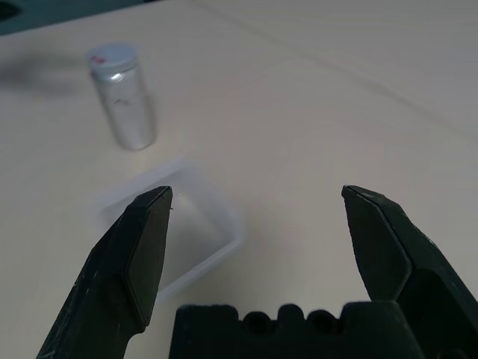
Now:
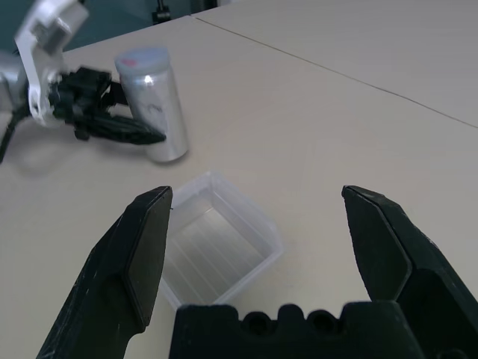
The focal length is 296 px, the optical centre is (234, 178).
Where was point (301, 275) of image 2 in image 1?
[264, 263]
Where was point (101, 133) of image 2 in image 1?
moved
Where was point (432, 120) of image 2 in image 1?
[411, 119]
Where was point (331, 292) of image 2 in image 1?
[292, 280]
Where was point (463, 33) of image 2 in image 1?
[452, 33]
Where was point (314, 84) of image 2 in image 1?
[300, 76]
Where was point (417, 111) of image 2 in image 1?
[397, 108]
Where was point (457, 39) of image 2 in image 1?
[446, 39]
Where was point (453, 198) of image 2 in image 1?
[420, 196]
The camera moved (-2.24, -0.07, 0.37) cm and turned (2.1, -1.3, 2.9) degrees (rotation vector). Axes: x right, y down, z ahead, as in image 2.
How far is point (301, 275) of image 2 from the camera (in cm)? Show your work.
In image 1: (264, 263)
Lens distortion: small
Corrected for the turn = (264, 263) rotated by (-2.1, 1.3, -2.9) degrees = (276, 273)
Disparity in x = 276 − 301 = -25 px
Pixels from centre = 276 − 234 = 42 px
Depth = (focal length × move right − pixels from centre × move ahead) / disparity = (296 × (-2.24) − 42 × 0.37) / (-25) = (-663.04 − 15.54) / (-25) = -678.58 / (-25) = 27.1 cm
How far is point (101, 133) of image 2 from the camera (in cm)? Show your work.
In image 1: it moved, so can't triangulate
Estimated depth ≈ 33.7 cm
